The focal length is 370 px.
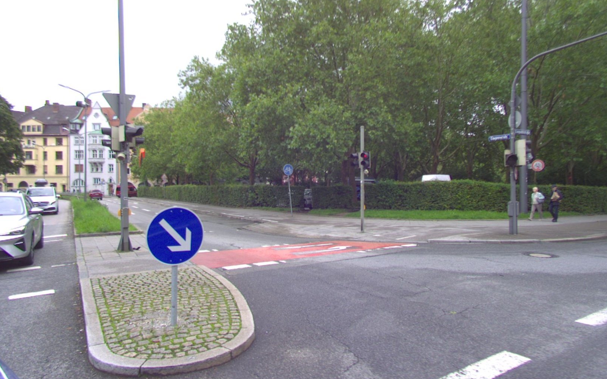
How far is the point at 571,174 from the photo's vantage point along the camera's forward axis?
37937 mm

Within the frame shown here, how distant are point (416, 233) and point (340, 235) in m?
2.72

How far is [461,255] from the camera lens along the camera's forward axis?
363 inches

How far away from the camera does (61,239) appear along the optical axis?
11914 millimetres

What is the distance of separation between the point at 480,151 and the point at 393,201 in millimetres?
38945

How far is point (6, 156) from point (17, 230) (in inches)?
2351

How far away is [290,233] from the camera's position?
46.0 ft

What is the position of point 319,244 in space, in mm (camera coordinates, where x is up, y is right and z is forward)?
(-1606, 469, 11215)

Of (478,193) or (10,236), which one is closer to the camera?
(10,236)

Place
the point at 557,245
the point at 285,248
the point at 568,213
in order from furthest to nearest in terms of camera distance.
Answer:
the point at 568,213 → the point at 557,245 → the point at 285,248

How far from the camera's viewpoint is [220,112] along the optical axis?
36400 mm

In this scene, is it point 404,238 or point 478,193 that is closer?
point 404,238

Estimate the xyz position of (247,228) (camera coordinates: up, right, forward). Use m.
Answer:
(-1.60, -2.37, 15.66)

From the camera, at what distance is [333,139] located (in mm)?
17422

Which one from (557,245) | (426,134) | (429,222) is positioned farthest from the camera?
(426,134)

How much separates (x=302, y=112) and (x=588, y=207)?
58.8 ft

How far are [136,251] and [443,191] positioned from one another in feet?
58.3

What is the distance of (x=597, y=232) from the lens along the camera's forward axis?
46.0 ft

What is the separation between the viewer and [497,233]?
1323cm

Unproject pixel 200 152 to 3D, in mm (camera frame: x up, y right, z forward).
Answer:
(3489, -9940, 35627)

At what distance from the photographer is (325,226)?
1610 cm

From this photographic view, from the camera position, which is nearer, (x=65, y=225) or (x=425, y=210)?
(x=65, y=225)

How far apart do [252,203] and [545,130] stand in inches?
867
